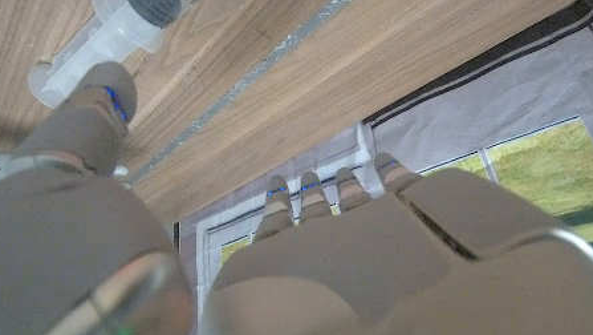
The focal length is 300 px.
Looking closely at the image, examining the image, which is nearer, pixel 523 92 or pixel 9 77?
pixel 9 77

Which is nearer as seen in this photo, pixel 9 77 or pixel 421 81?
pixel 9 77

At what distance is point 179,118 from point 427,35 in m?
0.388

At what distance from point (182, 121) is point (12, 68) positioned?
20.1 centimetres

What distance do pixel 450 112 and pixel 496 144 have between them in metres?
0.083

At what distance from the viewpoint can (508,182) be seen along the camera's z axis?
402mm

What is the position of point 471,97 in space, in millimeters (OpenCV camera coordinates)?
(278, -102, 460)

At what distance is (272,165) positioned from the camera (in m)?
0.699

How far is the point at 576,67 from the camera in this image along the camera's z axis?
38.3cm

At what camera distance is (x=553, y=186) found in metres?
0.368

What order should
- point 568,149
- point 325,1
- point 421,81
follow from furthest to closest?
point 421,81
point 568,149
point 325,1

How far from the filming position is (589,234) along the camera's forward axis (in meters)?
0.336

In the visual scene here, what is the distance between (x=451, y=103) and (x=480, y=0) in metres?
0.152

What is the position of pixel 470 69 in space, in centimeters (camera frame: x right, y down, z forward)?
(28.3, -14.6, 47.0)

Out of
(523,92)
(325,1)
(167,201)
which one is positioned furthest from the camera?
(167,201)

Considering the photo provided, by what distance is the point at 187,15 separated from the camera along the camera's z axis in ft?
1.010

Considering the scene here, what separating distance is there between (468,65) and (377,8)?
0.225 meters

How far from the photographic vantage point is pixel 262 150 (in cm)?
62.5

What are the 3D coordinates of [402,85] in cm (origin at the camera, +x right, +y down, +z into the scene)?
(18.3, -13.0, 50.1)

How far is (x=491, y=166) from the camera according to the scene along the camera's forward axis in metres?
0.421

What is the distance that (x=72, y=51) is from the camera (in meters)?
0.305

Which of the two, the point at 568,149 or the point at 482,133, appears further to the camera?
the point at 482,133

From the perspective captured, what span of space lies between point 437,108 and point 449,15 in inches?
6.01
